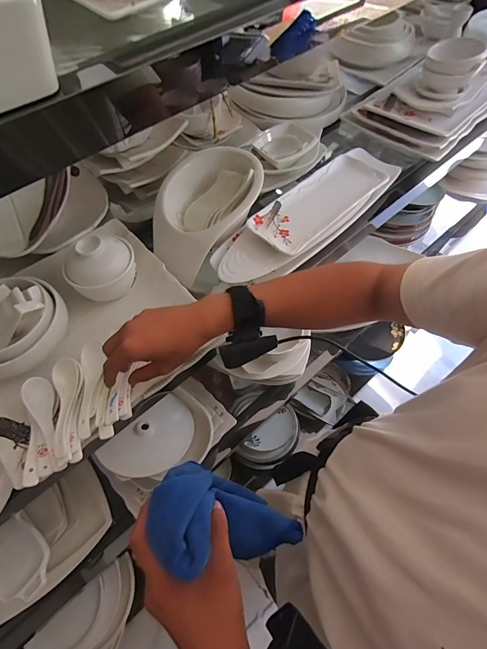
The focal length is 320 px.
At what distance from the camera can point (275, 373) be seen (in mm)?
721

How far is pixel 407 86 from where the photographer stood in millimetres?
774

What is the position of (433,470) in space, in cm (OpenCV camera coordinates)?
(13.9, 10.8, 23.6)

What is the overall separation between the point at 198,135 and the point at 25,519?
88.7 centimetres

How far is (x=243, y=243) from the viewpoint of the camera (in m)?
0.59

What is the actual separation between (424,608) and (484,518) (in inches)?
2.63

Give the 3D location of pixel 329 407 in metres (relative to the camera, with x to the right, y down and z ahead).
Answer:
(0.320, 0.313, 1.207)

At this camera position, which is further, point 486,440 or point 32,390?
point 32,390

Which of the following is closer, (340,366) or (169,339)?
(169,339)

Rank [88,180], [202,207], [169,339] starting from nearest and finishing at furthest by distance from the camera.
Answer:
1. [169,339]
2. [202,207]
3. [88,180]

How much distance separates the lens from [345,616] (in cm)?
27.0

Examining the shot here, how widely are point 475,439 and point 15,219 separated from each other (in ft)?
1.96

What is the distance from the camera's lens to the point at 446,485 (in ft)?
0.73

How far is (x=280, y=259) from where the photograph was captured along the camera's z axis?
0.55 m

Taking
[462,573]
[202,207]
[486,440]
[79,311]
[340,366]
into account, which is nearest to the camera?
[462,573]

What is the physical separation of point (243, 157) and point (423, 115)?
453 millimetres

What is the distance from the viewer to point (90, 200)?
26.84 inches

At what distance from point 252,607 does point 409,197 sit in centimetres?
140.8

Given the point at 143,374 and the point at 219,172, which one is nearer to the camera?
the point at 143,374

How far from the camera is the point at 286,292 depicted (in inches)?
15.11

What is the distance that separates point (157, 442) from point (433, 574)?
0.57 m

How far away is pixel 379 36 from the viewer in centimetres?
91.1

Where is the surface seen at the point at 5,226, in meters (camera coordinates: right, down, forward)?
(-0.351, -0.144, 0.470)
